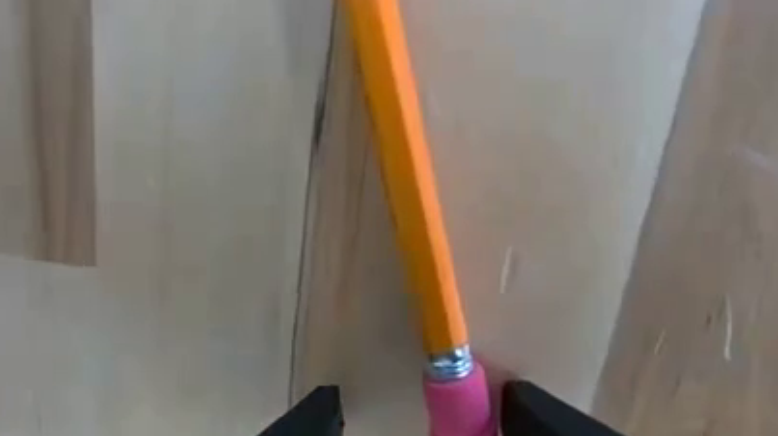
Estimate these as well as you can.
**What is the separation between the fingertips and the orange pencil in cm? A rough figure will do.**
1 centimetre

